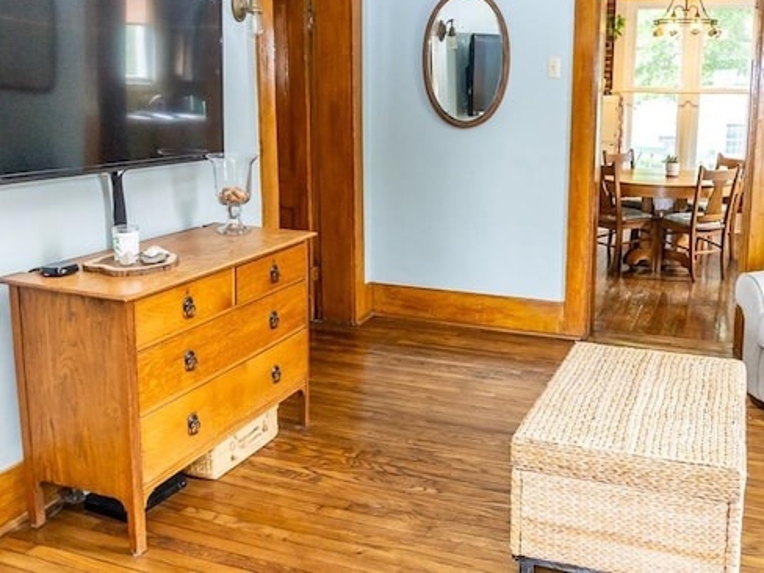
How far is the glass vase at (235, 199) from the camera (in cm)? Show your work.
Endpoints: (233, 154), (234, 235)
True span ~ 29.3 cm
Span in the image = sqrt((234 - 233)**2 + (235 - 154)**2) = 81 px
Focal length ~ 790 px
Distance from the camera = focal length * true span / span in the image = 790 * 29.3 / 81 = 285.8 cm
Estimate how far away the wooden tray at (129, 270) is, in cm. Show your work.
Endpoints: (80, 266), (178, 263)
True span ~ 28.3 cm
Span in the image = sqrt((178 - 80)**2 + (266 - 263)**2) = 98 px
Distance from the camera = focal length * true span / span in the image = 790 * 28.3 / 98 = 228.1 cm
